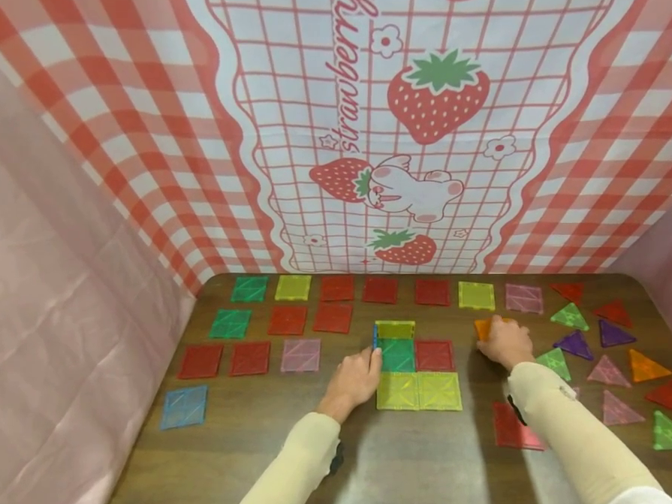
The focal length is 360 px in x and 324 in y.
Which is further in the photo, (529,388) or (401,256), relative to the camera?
(401,256)

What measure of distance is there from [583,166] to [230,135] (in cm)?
54.4

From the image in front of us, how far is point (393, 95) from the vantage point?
1.492ft

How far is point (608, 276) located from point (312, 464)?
2.455 ft

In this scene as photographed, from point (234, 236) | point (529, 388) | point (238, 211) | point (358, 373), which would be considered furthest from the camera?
point (234, 236)

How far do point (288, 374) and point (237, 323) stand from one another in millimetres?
175

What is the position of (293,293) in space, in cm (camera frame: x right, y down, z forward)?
(-9.5, 10.5, 83.8)

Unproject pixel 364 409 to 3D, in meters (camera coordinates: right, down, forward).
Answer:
(0.051, 0.311, 0.641)

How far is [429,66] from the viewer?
42.0 cm

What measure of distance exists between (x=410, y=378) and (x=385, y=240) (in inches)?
11.70

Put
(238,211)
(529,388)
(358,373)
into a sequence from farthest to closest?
(238,211)
(358,373)
(529,388)

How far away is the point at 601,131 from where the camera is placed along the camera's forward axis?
0.500m

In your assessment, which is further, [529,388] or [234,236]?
[234,236]

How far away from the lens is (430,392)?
0.645 m

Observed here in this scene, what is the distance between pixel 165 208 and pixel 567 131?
0.678 meters

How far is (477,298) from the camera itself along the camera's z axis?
0.774 meters

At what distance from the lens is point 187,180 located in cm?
64.6

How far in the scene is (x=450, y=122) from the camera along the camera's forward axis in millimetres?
483

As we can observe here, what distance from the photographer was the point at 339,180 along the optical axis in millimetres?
604

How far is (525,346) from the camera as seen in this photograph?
58.5cm

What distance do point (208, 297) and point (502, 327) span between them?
62.7 centimetres

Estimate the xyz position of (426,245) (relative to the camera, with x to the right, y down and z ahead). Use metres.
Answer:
(0.186, -0.016, 0.739)

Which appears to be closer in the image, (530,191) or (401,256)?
(530,191)
